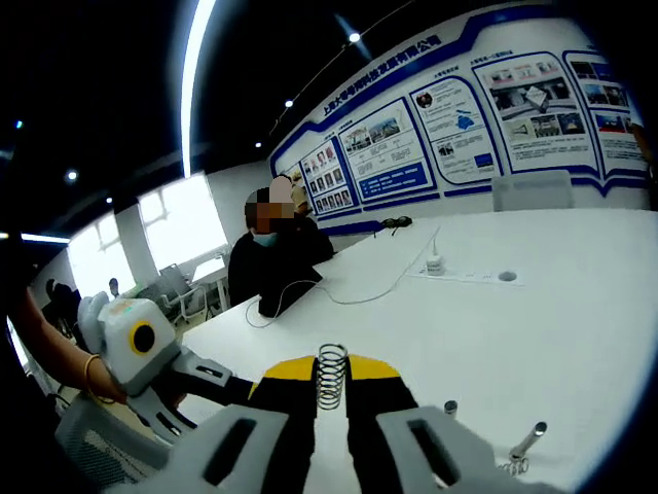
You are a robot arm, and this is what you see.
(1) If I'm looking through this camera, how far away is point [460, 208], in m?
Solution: 1.934 meters
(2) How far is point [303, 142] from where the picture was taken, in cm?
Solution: 342.5 centimeters
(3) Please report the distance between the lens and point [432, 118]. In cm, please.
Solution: 169.0 centimeters
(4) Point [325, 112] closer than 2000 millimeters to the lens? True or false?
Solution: false
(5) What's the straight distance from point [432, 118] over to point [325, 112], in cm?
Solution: 169.9 centimeters
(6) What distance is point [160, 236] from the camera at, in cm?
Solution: 345.5 centimeters
